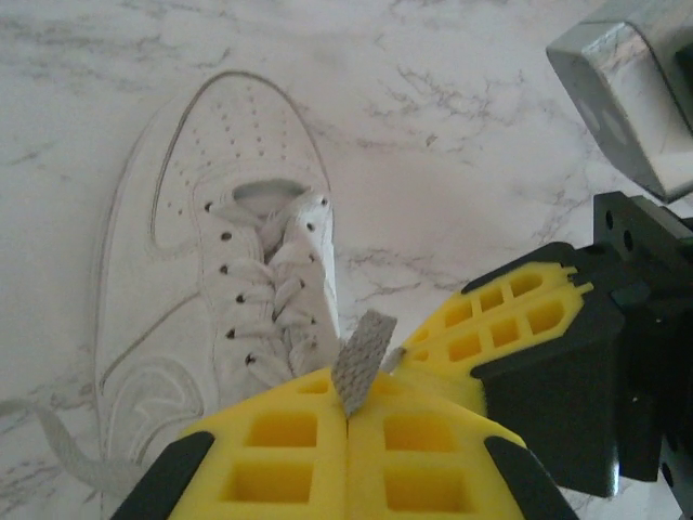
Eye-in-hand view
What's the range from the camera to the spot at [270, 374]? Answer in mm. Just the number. 111
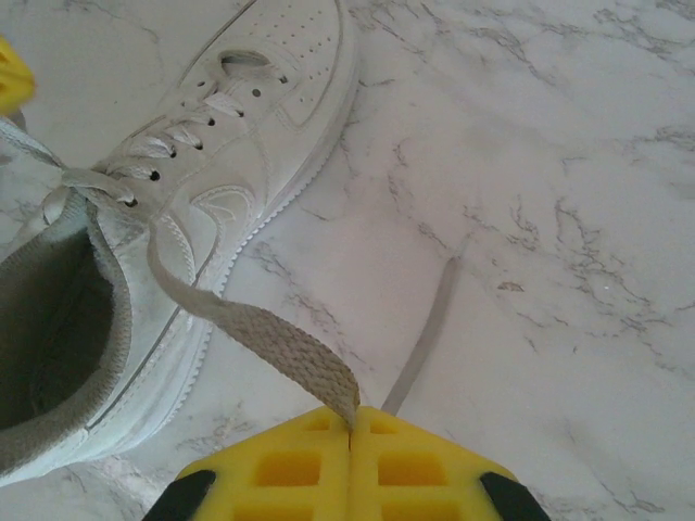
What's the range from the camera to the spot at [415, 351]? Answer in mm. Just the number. 239
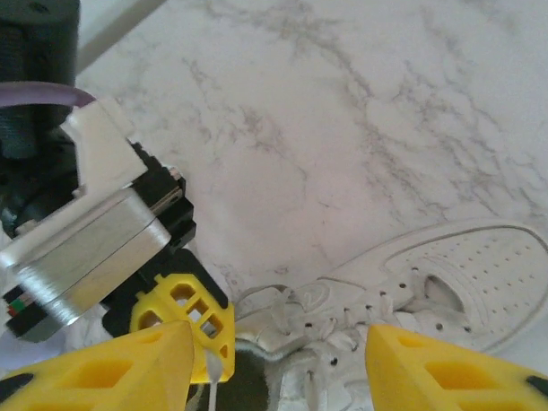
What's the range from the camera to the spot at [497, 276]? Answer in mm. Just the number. 204
